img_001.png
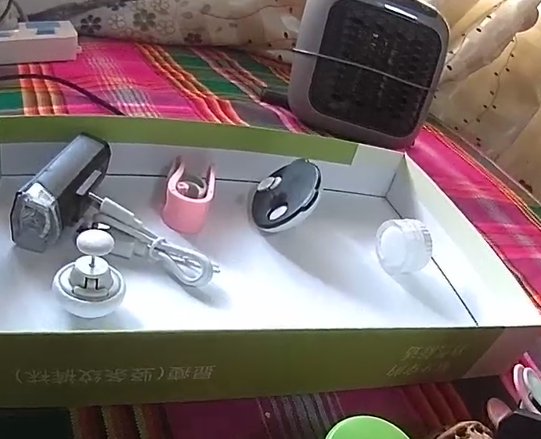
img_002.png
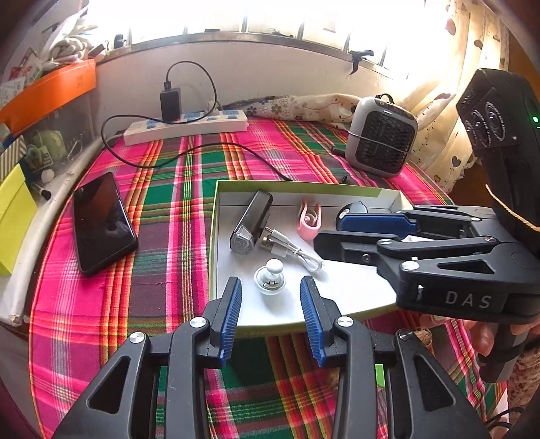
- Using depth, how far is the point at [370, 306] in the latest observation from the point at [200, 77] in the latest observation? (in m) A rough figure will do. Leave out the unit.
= 0.54
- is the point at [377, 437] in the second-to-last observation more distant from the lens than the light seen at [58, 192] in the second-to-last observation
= No
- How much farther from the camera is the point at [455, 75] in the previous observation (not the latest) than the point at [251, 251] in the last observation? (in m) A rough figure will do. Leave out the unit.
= 0.41
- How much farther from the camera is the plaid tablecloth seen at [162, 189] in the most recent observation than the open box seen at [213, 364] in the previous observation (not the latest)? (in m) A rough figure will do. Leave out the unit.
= 0.10
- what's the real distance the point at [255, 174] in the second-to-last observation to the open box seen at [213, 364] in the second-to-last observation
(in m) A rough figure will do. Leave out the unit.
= 0.16
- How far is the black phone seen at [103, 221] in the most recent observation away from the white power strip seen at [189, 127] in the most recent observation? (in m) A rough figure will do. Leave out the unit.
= 0.25
